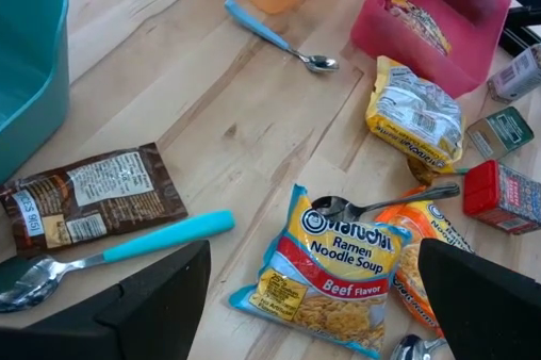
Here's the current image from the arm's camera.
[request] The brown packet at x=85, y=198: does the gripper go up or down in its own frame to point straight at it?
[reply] Down.
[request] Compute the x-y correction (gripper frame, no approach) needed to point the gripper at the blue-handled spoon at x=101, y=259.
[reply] Left: 0.150 m, down: 0.081 m.
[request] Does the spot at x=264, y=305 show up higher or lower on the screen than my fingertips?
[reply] Lower.
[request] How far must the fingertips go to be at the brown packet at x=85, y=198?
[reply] 0.231 m.
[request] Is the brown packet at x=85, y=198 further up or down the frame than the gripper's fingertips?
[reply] Up.
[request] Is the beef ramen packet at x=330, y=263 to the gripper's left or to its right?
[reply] Right.
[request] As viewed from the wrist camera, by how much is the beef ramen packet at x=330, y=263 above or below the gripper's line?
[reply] Down: 0.092 m.
